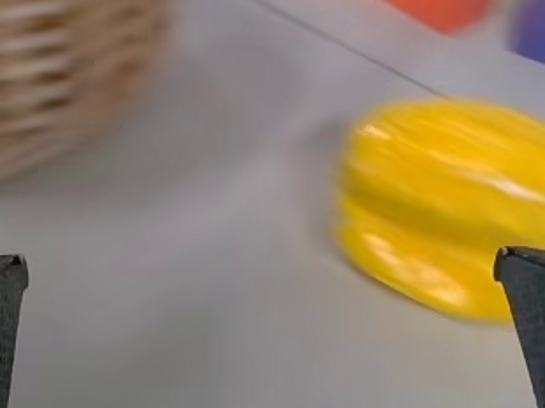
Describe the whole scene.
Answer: A shiny yellow object with a groove along it lies on a pale grey surface, at the right of a blurry close-up view. Part of a woven, tan basket-like item is at the top left, and bits of a red-orange and a purple object show at the top right. Dark gripper fingertips poke in at the lower left and right edges.
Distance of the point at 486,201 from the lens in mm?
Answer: 202 mm.
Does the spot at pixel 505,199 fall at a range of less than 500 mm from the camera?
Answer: Yes.
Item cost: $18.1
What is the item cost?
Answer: The item cost is $18.1.
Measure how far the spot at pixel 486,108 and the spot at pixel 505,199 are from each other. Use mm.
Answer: 33 mm.
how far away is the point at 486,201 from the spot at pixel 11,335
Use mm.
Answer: 147 mm.
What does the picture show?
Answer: It shows a blurry view between two dark gripper fingers of a glossy yellow object on a pale grey surface, with part of a woven item nearby.
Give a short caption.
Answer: Glossy yellow object near a gripper
